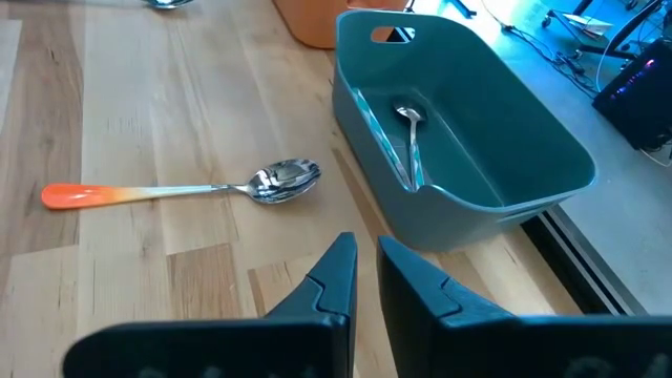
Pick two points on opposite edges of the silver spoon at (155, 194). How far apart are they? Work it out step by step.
True span ≈ 16.6 cm
Edges: (46, 205), (318, 178)
Apparent span = √((318 - 46)² + (205 - 178)²) = 273 px
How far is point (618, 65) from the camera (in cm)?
274.4
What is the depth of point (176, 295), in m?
0.193
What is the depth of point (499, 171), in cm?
30.2
